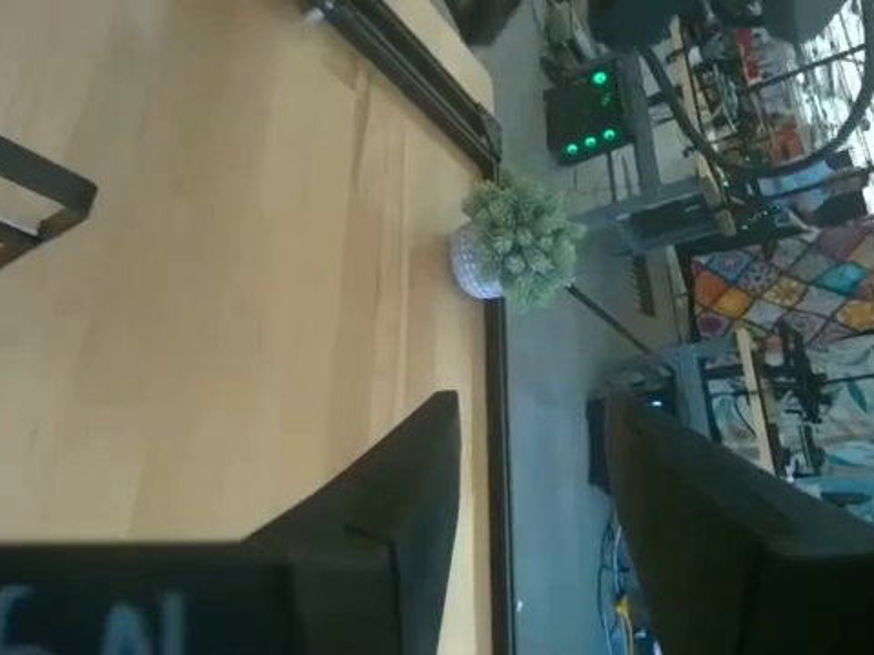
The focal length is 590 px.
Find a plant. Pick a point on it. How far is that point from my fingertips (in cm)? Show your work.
Where the fingertips would meet: pixel (548, 425), depth ~ 10.9 cm
Plant: pixel (527, 233), depth ~ 61.7 cm
Ahead = object depth - fingertip depth = 61.7 - 10.9 = 50.8 cm
Right of the fingertips ~ 2.8 cm
Down from the fingertips ~ -11.3 cm
Straight-line distance = sqrt(ahead**2 + right**2 + down**2) = sqrt(50.8**2 + 2.8**2 + (-11.3)**2) = 52.1 cm
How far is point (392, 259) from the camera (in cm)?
59.6
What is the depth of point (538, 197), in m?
0.631
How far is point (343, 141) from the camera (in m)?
0.569
